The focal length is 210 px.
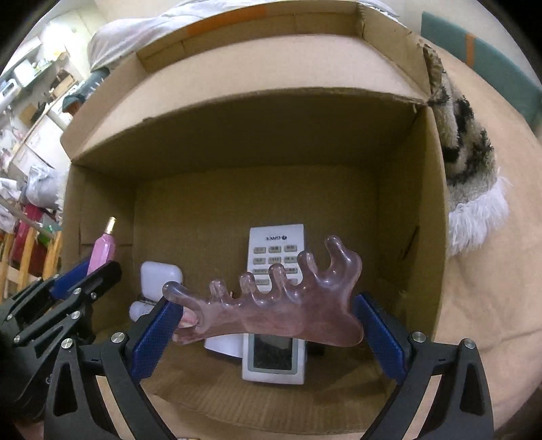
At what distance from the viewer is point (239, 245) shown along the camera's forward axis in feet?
0.62

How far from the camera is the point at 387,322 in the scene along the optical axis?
74mm

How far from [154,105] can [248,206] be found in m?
0.12

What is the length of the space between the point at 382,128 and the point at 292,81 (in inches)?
2.28

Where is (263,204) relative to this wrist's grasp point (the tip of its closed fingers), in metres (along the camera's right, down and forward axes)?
(-0.007, -0.063, 0.055)

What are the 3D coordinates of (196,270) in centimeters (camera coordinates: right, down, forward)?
(-7.4, 3.6, 19.8)

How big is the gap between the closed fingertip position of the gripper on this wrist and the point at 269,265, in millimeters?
27

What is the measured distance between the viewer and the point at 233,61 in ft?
0.37

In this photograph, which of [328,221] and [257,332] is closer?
[257,332]

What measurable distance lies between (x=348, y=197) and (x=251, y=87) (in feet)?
0.40

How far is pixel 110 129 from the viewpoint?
0.365 ft

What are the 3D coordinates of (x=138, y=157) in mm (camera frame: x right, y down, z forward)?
(-111, -66, 142)

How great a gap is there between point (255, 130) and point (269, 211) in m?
0.08

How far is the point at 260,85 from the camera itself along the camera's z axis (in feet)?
0.27

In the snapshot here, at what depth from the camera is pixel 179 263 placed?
20.3 cm

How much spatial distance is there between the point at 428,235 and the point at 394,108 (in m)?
0.07

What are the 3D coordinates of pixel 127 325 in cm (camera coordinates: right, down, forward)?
(-17.3, 11.0, 19.2)

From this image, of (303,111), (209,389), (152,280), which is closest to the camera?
(303,111)

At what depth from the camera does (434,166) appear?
0.07 m

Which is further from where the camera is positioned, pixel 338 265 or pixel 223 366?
pixel 223 366

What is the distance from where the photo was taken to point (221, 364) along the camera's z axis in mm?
149

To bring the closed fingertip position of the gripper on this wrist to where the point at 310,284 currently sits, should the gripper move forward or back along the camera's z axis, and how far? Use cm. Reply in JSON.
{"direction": "back", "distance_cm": 3.2}

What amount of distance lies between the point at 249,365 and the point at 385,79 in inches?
7.75

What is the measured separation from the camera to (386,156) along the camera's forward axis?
5.24 inches

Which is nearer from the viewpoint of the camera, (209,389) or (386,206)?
(209,389)

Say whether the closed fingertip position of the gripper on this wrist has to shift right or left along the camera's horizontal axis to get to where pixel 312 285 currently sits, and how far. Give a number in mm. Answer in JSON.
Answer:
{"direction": "right", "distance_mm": 19}

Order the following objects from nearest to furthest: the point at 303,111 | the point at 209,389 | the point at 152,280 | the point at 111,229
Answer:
the point at 303,111 < the point at 209,389 < the point at 111,229 < the point at 152,280
